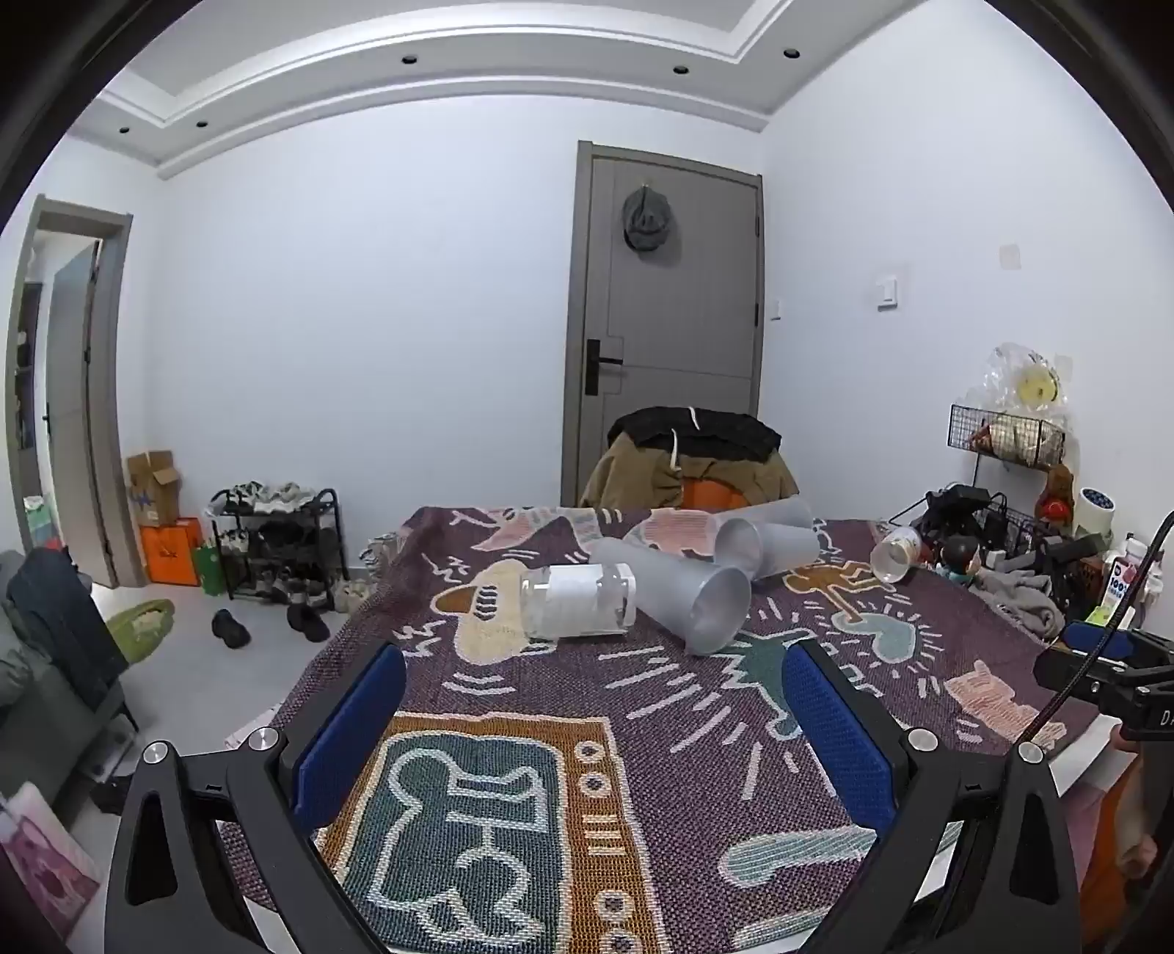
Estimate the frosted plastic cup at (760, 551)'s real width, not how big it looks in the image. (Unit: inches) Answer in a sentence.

The frosted plastic cup at (760, 551) is roughly 2.6 in across.

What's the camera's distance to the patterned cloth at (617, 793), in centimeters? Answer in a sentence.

Looking through the camera, the patterned cloth at (617, 793) is about 24.0 cm away.

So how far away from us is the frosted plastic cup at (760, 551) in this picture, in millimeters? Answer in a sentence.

In this image, the depth of the frosted plastic cup at (760, 551) is roughly 498 mm.

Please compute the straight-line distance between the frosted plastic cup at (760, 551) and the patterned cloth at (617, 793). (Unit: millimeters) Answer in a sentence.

The frosted plastic cup at (760, 551) and the patterned cloth at (617, 793) are 340 mm apart.

